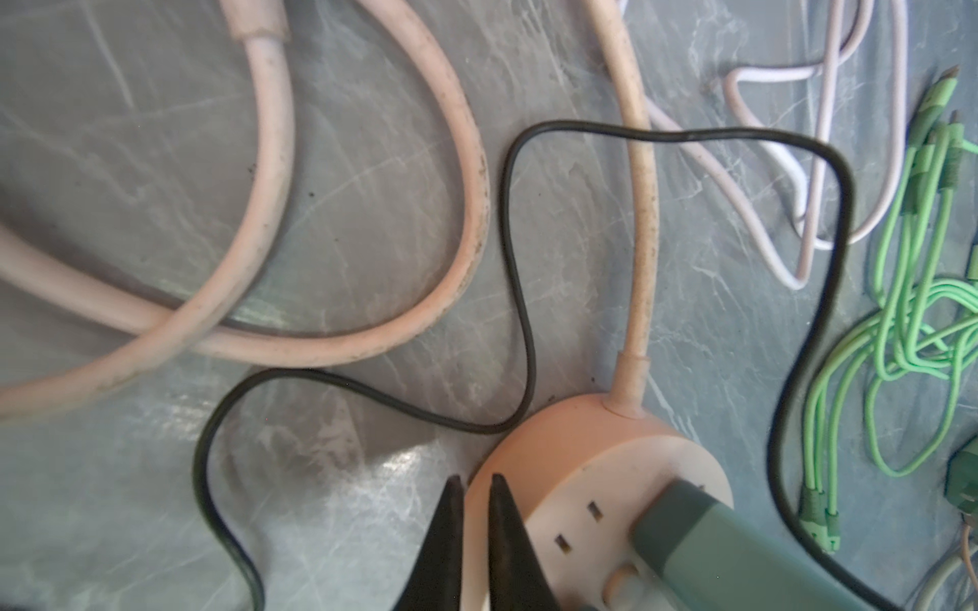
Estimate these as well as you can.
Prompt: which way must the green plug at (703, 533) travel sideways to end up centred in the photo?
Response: Left

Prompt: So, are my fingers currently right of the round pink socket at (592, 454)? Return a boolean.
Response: False

